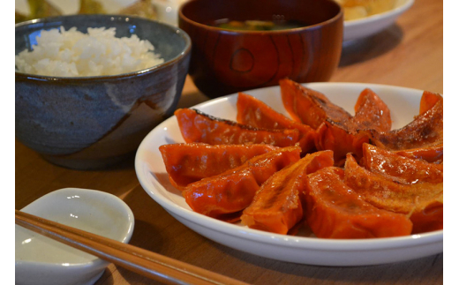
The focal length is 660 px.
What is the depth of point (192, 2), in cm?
61.6
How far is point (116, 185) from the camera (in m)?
0.497
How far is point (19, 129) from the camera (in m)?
0.486
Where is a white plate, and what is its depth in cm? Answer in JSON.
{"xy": [281, 242], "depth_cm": 37.2}
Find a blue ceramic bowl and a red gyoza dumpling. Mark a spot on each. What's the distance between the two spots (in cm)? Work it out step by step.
Blue ceramic bowl: at (98, 100), depth ~ 46.9 cm
Red gyoza dumpling: at (229, 131), depth ~ 48.9 cm
Offset in the image plane ~ 9.5 cm
Depth offset = 48.9 - 46.9 = 2.0 cm
Total distance = sqrt(offset in the image plane**2 + depth offset**2) = sqrt(9.5**2 + 2.0**2) = 9.7 cm
